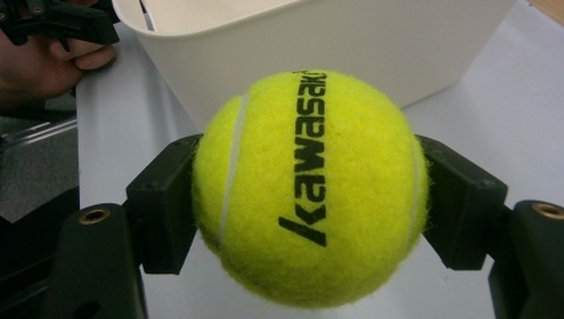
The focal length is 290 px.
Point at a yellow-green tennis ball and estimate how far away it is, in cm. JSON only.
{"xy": [310, 181], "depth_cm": 6.5}
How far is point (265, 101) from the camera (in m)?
0.075
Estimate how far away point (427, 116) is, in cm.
25.9
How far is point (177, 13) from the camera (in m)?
0.266
